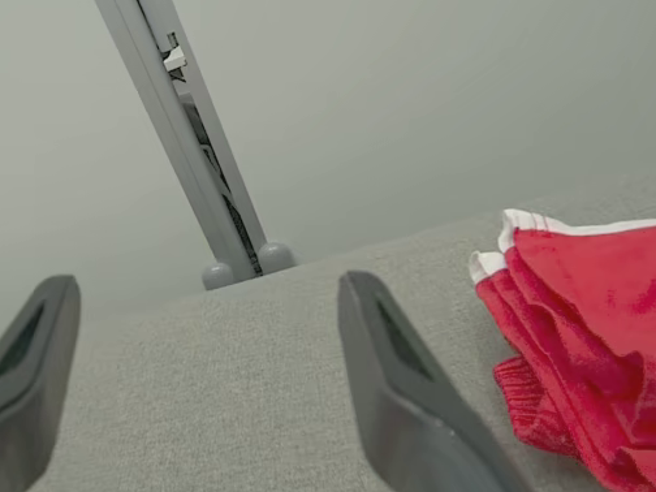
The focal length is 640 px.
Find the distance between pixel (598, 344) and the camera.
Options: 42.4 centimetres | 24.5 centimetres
24.5 centimetres

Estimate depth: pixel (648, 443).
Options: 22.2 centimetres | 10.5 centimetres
22.2 centimetres

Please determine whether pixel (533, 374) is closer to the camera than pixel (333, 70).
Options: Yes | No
Yes

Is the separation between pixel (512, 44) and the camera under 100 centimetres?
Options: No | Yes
Yes

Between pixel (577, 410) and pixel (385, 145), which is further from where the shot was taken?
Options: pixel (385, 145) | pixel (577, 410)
pixel (385, 145)

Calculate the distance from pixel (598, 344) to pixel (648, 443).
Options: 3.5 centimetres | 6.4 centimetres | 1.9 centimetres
3.5 centimetres

